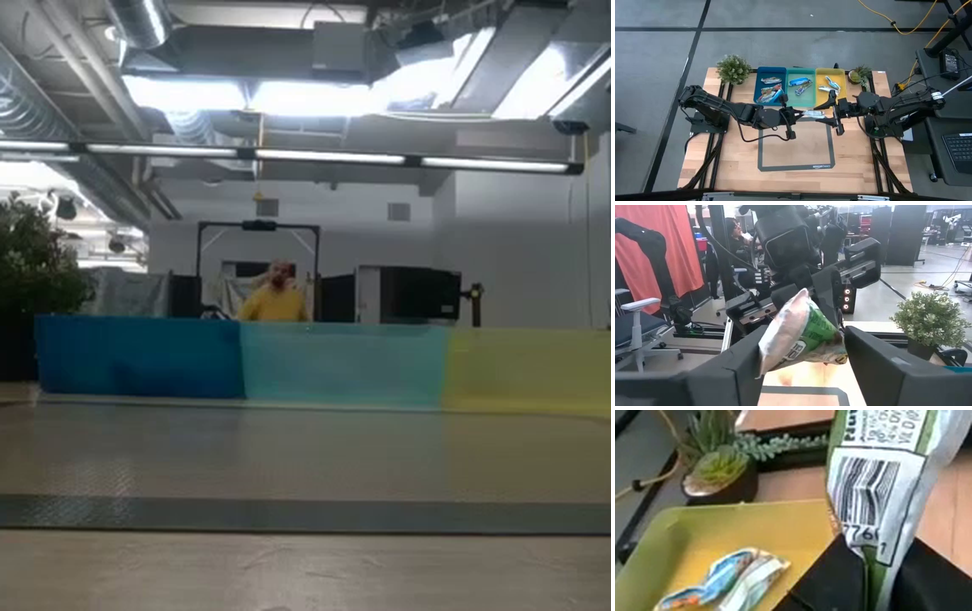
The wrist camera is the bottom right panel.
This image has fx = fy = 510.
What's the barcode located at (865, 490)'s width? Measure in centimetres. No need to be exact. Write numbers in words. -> one centimetre
